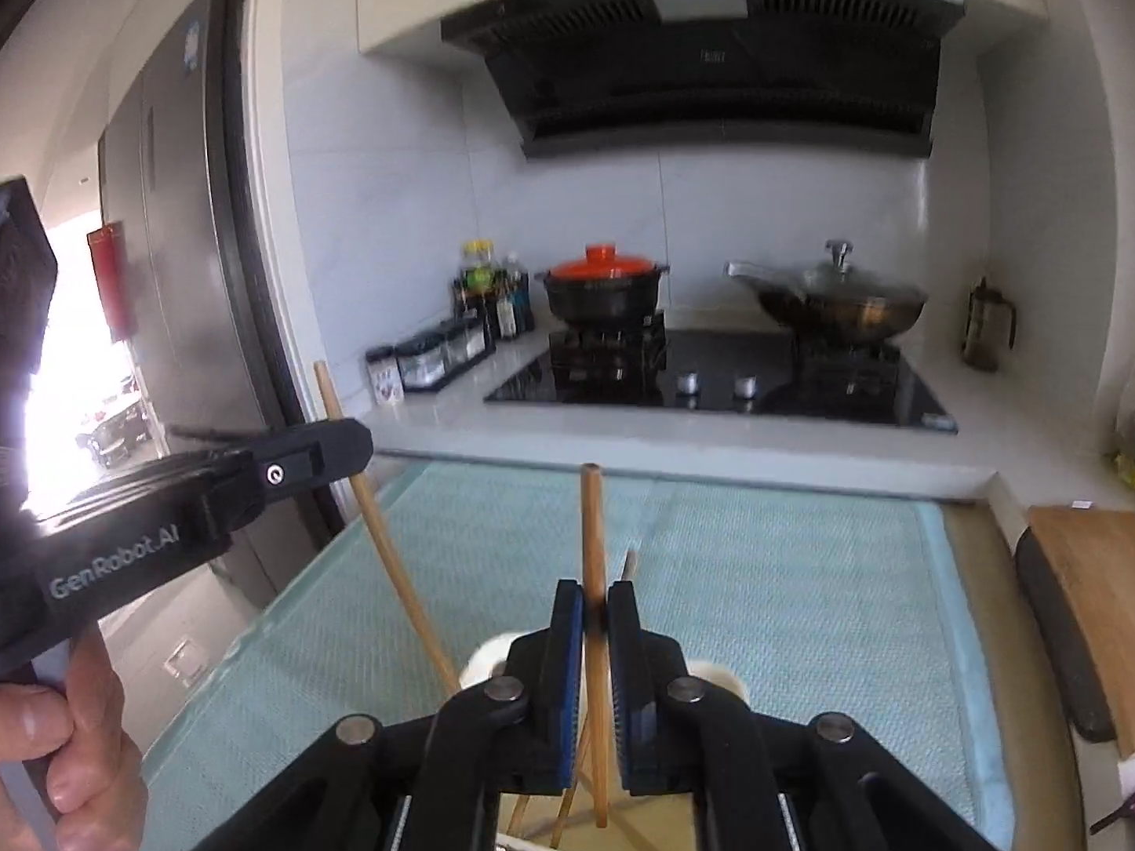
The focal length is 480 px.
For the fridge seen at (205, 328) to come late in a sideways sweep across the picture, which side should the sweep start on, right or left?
Right

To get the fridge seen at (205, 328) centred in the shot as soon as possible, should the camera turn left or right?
Left

